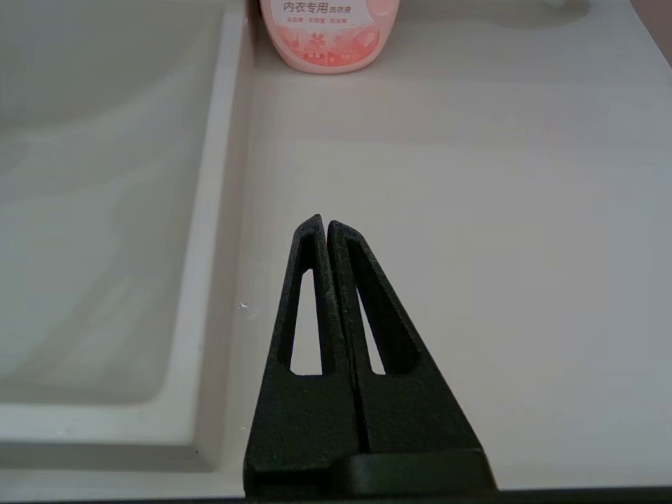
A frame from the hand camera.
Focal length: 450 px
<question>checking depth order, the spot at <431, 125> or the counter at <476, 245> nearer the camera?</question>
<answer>Between the spot at <431, 125> and the counter at <476, 245>, the lens is nearest to the counter at <476, 245>.</answer>
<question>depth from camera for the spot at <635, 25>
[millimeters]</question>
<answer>The spot at <635, 25> is at a depth of 451 millimetres.</answer>
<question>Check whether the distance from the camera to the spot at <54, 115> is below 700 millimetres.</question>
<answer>yes</answer>
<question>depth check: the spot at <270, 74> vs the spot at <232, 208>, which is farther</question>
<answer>In this photo, of the spot at <270, 74> and the spot at <232, 208>, the more distant one is the spot at <270, 74>.</answer>
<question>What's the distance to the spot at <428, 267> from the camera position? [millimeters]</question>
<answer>The depth at the spot at <428, 267> is 300 millimetres.</answer>
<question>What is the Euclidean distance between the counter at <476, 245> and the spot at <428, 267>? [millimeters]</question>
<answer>The straight-line distance between the counter at <476, 245> and the spot at <428, 267> is 39 millimetres.</answer>
